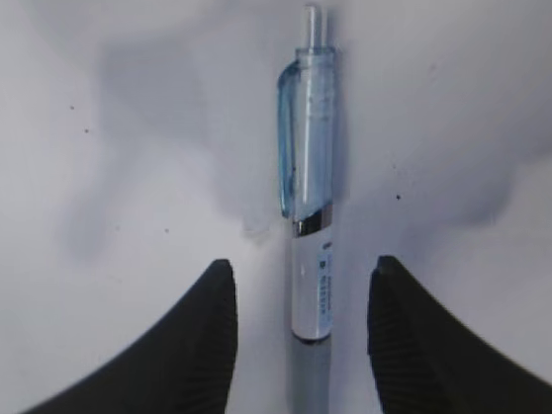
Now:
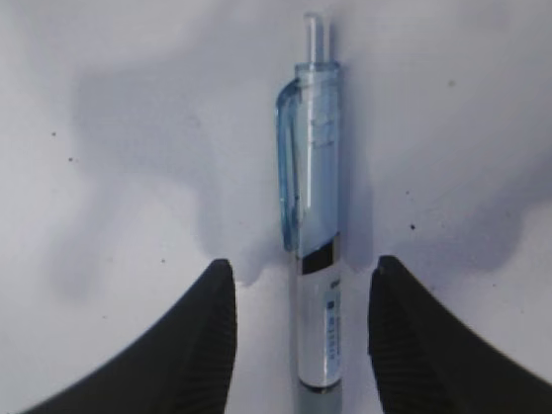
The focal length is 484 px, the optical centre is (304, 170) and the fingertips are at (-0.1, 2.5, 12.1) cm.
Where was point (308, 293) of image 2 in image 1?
[302, 254]
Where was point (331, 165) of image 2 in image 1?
[327, 138]
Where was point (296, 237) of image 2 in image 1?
[292, 204]
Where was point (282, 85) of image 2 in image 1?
[283, 66]
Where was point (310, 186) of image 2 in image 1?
[307, 156]
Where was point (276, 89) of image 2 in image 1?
[278, 69]
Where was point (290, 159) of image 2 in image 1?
[288, 134]
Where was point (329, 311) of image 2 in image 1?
[322, 270]
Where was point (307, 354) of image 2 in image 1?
[300, 309]
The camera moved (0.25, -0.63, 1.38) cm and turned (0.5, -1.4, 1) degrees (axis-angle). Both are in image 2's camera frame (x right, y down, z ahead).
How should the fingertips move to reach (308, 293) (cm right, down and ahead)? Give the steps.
Match in image 1: (302, 254)
Lens distortion: small
Without the rotation = (302, 254) rotated by (-0.5, 1.4, -1) degrees = (315, 258)
Disparity in y = 258 - 293 = -35 px
Pixels from centre = 258 - 170 = 88 px
Depth = (focal length × move down - pixels from centre × move ahead) / disparity = (484 × (-0.63) - 88 × 1.38) / (-35) = (-304.92 - 121.44) / (-35) = -426.36 / (-35) = 12.2 cm
Right of the camera = (x - centre x) × depth / focal length = (308 - 304) × 12.2 / 484 = 0.1 cm
Down from the camera = (y - centre y) × depth / focal length = (293 - 170) × 12.2 / 484 = 3.1 cm
From the fingertips = (right, down, depth) - fingertips = (0.1, 3.1, 12.2) - (-0.1, 2.5, 12.1) = (0.2, 0.6, 0.1) cm
Between the fingers? yes
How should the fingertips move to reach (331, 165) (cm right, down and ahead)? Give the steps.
Match in image 1: (327, 138)
Lens distortion: small
Without the rotation = (327, 138) rotated by (-0.5, 1.4, -1) degrees = (338, 142)
Disparity in y = 142 - 165 = -23 px
Pixels from centre = 142 - 170 = -28 px
Depth = (focal length × move down - pixels from centre × move ahead) / disparity = (484 × (-0.63) - (-28) × 1.38) / (-23) = (-304.92 - (-38.64)) / (-23) = -266.28 / (-23) = 11.6 cm
Right of the camera = (x - centre x) × depth / focal length = (331 - 304) × 11.6 / 484 = 0.6 cm
Down from the camera = (y - centre y) × depth / focal length = (165 - 170) × 11.6 / 484 = -0.1 cm
From the fingertips = (right, down, depth) - fingertips = (0.6, -0.1, 11.6) - (-0.1, 2.5, 12.1) = (0.7, -2.6, -0.5) cm
Between the fingers? no
